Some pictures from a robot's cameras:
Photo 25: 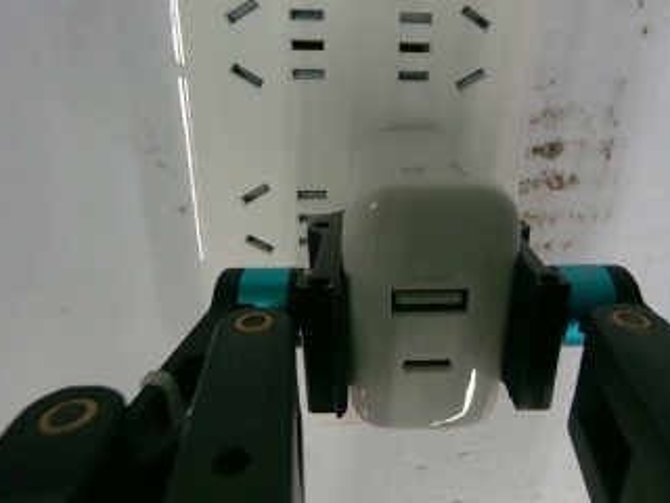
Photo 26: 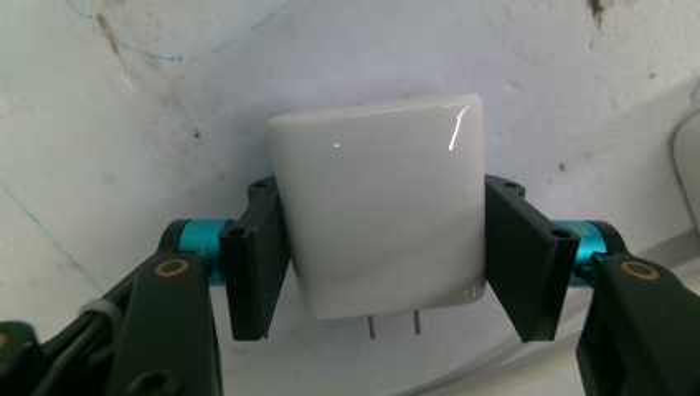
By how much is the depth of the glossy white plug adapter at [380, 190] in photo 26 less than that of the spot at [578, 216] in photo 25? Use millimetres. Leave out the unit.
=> 81
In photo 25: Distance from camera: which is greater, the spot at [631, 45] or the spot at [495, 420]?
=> spot at [495, 420]
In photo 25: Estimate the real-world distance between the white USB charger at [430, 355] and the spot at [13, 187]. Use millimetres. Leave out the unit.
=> 133
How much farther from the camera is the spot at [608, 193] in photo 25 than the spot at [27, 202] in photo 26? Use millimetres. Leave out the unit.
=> 40
